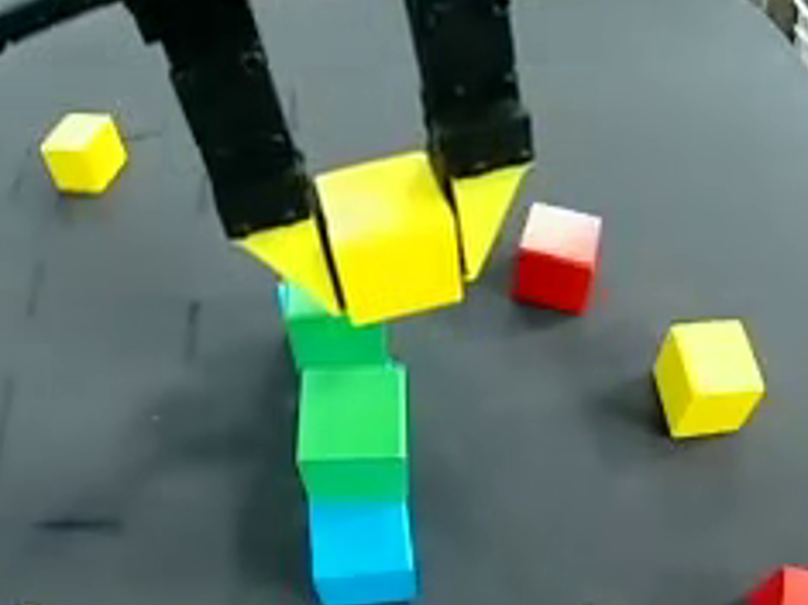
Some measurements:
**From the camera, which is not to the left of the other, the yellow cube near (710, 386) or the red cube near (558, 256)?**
the yellow cube

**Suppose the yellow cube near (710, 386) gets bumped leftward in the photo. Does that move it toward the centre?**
yes

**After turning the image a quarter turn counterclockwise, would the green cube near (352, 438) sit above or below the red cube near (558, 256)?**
below

